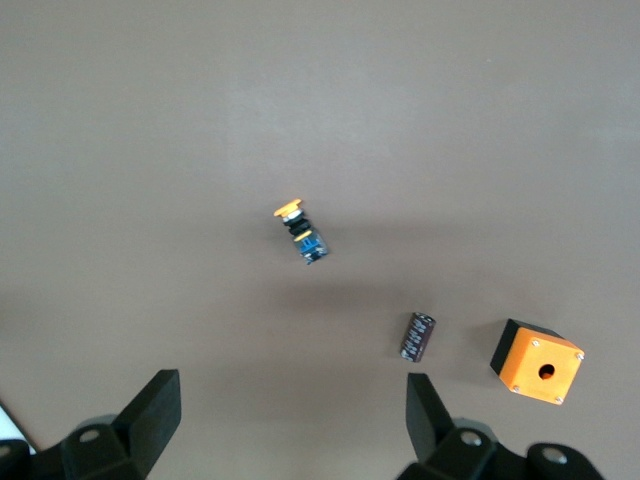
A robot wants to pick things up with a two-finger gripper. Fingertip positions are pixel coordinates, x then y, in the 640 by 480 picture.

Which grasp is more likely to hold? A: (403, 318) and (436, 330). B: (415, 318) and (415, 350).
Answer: A

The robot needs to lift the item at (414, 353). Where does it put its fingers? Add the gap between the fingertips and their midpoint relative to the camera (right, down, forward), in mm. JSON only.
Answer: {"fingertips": [[399, 329], [431, 339]], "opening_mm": 48, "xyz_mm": [129, 129, 534]}

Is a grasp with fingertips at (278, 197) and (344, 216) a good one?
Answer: No

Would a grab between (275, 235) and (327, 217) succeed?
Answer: Yes

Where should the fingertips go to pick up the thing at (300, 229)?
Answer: [[287, 239], [319, 220]]

